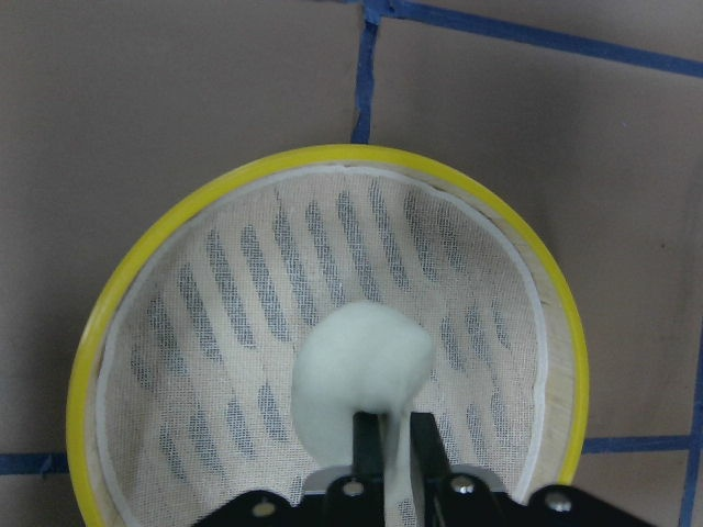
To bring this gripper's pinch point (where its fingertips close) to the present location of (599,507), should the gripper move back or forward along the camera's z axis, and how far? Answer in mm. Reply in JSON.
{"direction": "back", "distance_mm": 52}

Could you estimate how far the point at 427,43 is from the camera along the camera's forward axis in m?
0.271

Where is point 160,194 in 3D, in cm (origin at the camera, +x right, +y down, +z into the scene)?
(-9.3, -3.4, 24.5)

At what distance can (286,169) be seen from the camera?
21.1 cm

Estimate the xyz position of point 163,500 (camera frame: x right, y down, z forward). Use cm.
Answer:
(-8.1, 10.0, 21.6)

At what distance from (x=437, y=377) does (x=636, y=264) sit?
5.99 inches

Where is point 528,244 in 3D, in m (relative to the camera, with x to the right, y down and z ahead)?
(0.079, -0.010, 0.232)

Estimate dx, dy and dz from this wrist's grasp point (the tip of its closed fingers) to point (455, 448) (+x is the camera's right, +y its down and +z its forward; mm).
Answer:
(39, 36, 100)

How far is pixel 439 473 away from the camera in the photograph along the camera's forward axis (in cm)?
12.7

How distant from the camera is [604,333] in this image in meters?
0.310

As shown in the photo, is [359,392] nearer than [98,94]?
Yes

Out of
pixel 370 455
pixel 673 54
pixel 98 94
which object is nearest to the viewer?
pixel 370 455

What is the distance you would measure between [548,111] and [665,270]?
0.415 ft

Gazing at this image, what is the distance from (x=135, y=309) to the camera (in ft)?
0.687

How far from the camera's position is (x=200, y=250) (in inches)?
8.61

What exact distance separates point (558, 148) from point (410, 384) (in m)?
0.190

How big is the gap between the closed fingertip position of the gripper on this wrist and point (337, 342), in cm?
4.0

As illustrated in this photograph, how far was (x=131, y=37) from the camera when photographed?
0.778 ft

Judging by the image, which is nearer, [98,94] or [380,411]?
[380,411]

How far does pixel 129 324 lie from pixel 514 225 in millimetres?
170

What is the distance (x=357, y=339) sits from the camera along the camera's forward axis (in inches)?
7.01

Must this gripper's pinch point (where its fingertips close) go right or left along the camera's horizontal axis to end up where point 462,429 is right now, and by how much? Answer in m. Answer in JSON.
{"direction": "right", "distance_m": 0.043}

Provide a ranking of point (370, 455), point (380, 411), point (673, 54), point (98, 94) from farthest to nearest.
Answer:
point (673, 54), point (98, 94), point (380, 411), point (370, 455)

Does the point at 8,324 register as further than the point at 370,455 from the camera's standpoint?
Yes

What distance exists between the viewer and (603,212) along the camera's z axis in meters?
0.304

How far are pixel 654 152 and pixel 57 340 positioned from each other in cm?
34.6

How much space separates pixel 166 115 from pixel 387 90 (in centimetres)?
11.2
